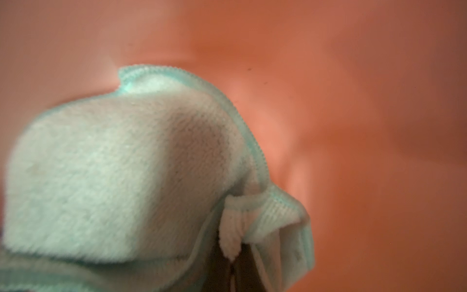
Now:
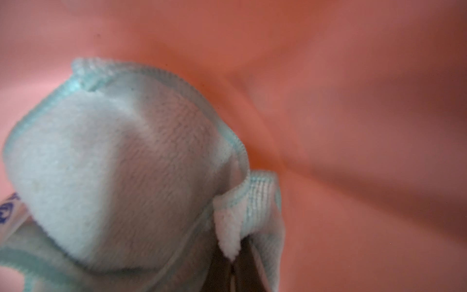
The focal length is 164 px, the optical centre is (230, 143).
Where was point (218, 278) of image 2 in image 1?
on the gripper
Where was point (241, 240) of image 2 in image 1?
on the gripper
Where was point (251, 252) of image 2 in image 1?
on the gripper
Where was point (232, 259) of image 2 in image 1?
on the gripper
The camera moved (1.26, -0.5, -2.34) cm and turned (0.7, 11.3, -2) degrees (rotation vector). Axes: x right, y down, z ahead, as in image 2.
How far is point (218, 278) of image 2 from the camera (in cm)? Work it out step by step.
Same point in image 1: it moves with the camera, so can't triangulate
Estimated depth ≈ 6.1 cm
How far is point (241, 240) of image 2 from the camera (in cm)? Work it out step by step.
Same point in image 1: it moves with the camera, so can't triangulate
Estimated depth ≈ 7.7 cm
